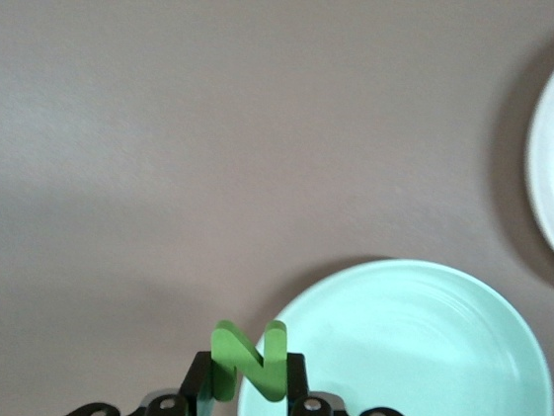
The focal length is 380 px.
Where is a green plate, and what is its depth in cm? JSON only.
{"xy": [410, 336], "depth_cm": 25.4}
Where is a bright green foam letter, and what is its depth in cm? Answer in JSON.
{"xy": [234, 353], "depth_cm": 14.6}
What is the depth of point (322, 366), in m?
0.25
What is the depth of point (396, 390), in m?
0.26
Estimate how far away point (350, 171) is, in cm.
25.1
